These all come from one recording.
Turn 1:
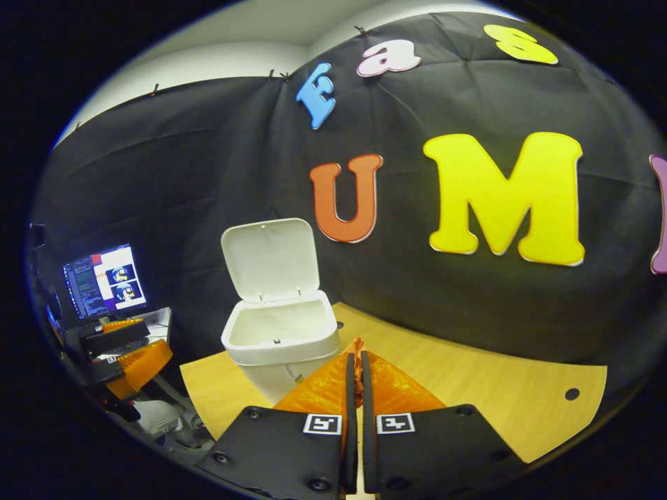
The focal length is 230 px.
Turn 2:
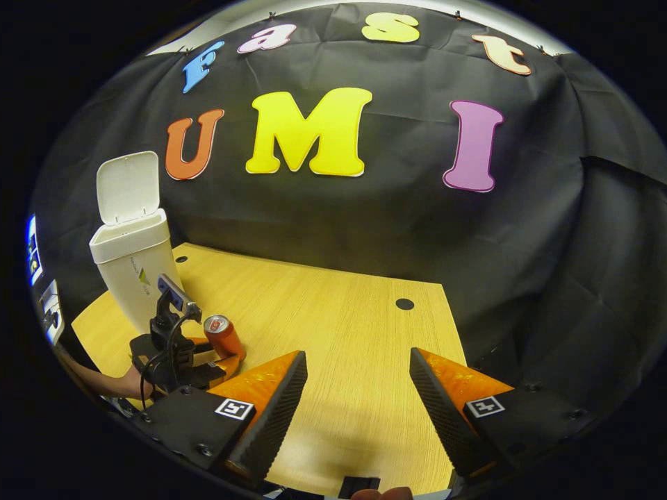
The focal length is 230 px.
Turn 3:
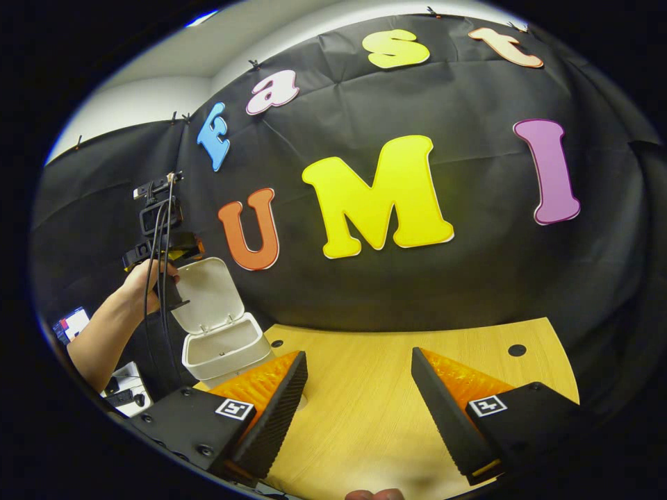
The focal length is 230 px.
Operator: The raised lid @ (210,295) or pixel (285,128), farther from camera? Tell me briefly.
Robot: Pixel (285,128) is the farther one.
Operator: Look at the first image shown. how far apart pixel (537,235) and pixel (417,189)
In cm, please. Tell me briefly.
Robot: I'd say 30.9 centimeters.
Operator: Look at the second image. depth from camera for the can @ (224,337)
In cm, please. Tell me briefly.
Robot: That's 33.0 centimeters.
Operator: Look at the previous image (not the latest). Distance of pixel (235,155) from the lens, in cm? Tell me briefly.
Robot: Around 60.9 centimeters.
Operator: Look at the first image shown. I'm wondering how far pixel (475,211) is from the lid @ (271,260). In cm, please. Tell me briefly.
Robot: Just about 45.4 centimeters.
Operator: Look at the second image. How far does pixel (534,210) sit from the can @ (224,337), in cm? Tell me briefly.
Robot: That's roughly 87.3 centimeters.
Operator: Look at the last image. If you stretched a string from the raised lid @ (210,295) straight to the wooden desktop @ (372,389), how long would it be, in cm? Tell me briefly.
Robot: I get 49.2 centimeters.
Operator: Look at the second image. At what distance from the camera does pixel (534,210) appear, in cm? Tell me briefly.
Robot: Pixel (534,210) sits about 46.4 centimeters away.
